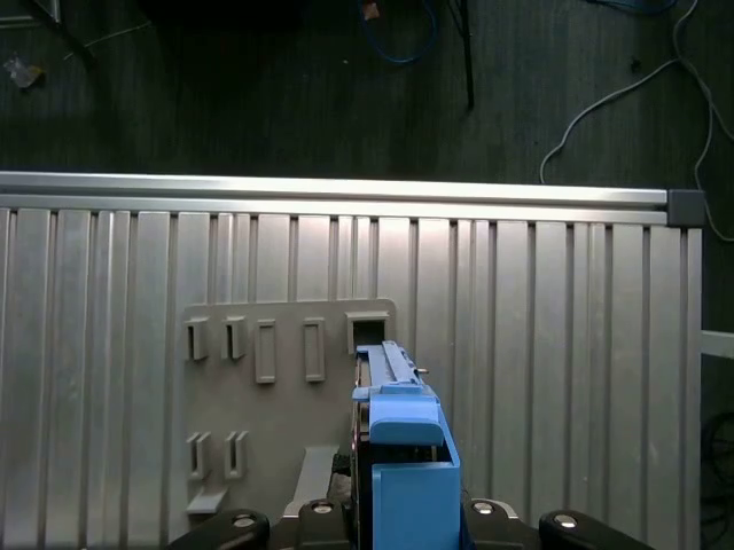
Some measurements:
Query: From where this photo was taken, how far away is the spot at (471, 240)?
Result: 45.5 cm
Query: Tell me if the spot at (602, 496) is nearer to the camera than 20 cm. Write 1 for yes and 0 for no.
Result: 0
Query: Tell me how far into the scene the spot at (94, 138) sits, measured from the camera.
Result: 127.4 cm
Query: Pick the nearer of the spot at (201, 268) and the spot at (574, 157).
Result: the spot at (201, 268)
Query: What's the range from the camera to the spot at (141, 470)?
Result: 43.9 cm
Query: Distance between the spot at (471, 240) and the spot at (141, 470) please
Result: 39.6 cm
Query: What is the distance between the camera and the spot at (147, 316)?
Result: 44.2 cm
